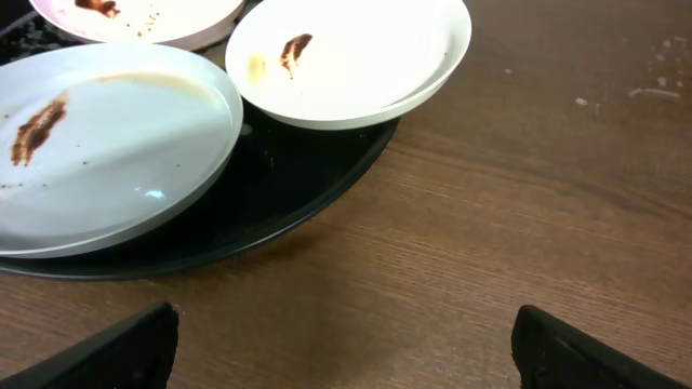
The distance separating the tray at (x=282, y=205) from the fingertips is 13.3 centimetres.
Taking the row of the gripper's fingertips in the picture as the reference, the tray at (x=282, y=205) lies above it.
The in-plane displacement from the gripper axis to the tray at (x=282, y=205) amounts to 3.8 centimetres left and 2.7 centimetres down.
